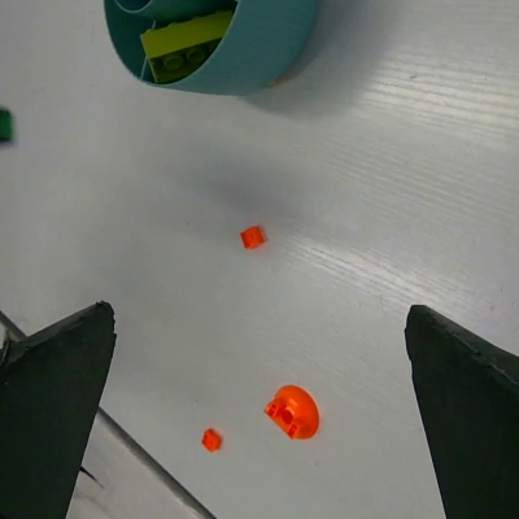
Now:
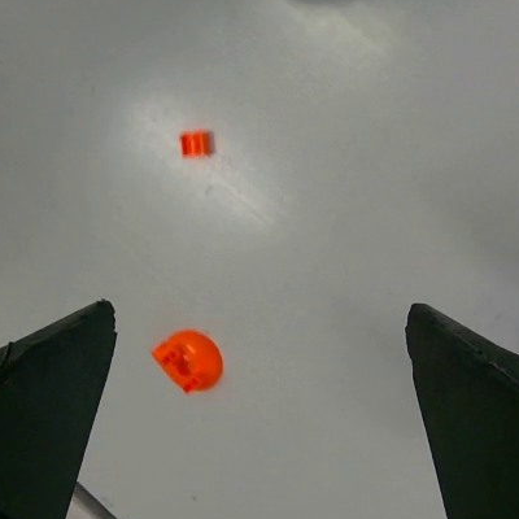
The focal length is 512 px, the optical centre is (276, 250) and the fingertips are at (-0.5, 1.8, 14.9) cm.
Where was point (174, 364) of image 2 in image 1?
[278, 415]
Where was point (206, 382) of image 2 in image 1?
[307, 426]
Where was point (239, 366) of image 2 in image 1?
[332, 409]
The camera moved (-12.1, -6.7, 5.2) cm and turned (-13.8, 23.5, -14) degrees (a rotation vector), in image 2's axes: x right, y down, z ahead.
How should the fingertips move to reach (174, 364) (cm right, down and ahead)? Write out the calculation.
Same point in image 1: (278, 415)
Lens distortion: small
Corrected for the turn = (278, 415) rotated by (13.8, -23.5, 14) degrees = (34, 264)
Parallax in x = 34 - 174 = -140 px
Pixels from centre = 34 - 276 = -242 px
Depth = (focal length * move right - pixels from centre * move ahead) / parallax = (512 * (-12.1) - (-242) * 5.2) / (-140) = (-6195.2 - (-1258.4)) / (-140) = -4936.8 / (-140) = 35.3 cm
Right of the camera = (x - centre x) * depth / focal length = (174 - 276) * 35.3 / 512 = -7.0 cm
Down from the camera = (y - centre y) * depth / focal length = (364 - 250) * 35.3 / 512 = 7.9 cm
Offset = (right, down, depth) - fingertips = (-7.0, 7.9, 35.3) - (-0.5, 1.8, 14.9) = (-6.5, 6.1, 20.4) cm
Between the fingers? no
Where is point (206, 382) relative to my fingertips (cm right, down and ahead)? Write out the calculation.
Same point in image 1: (307, 426)
Lens distortion: small
Corrected for the turn = (307, 426) rotated by (13.8, -23.5, 14) degrees = (64, 280)
Parallax in x = 64 - 206 = -142 px
Pixels from centre = 64 - 276 = -212 px
Depth = (focal length * move right - pixels from centre * move ahead) / parallax = (512 * (-12.1) - (-212) * 5.2) / (-142) = (-6195.2 - (-1102.4)) / (-142) = -5092.8 / (-142) = 35.9 cm
Right of the camera = (x - centre x) * depth / focal length = (206 - 276) * 35.9 / 512 = -4.9 cm
Down from the camera = (y - centre y) * depth / focal length = (382 - 250) * 35.9 / 512 = 9.3 cm
Offset = (right, down, depth) - fingertips = (-4.9, 9.3, 35.9) - (-0.5, 1.8, 14.9) = (-4.4, 7.5, 21.0) cm
Between the fingers? no
